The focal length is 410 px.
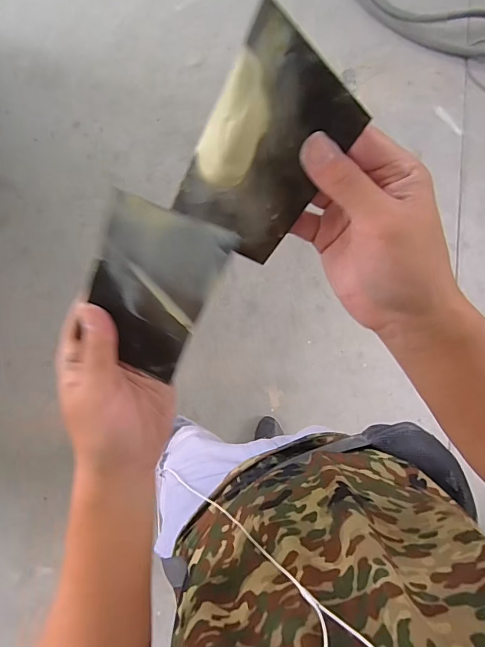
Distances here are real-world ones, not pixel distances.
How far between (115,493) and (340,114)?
10.89 inches

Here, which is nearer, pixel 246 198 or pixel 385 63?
pixel 246 198

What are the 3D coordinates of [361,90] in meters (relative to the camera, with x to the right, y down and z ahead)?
(0.505, -0.987, 1.749)

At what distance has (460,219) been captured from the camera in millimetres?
1541

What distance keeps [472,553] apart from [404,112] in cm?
182.7

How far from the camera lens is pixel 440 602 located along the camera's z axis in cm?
24.3

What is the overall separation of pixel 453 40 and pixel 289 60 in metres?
1.902

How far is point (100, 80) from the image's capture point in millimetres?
1523

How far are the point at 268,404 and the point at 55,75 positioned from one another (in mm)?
1432

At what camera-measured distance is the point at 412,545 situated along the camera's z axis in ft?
1.022

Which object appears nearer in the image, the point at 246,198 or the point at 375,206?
the point at 375,206

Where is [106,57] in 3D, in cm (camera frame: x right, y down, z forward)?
(-49.9, -97.5, 151.1)

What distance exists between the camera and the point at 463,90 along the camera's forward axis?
5.038 ft

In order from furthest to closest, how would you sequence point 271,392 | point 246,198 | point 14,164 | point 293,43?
point 14,164 > point 271,392 > point 246,198 > point 293,43

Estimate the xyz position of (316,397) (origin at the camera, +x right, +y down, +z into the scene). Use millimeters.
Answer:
(248, 248, 1387)

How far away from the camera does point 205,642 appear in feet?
0.902

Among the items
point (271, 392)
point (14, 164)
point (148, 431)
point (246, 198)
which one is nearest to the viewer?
point (246, 198)

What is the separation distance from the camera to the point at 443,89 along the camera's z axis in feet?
5.109

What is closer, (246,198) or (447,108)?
(246,198)

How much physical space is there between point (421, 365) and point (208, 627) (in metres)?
0.238

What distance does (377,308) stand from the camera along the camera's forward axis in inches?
10.03

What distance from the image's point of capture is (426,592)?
0.832 ft

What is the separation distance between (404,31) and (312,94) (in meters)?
1.823
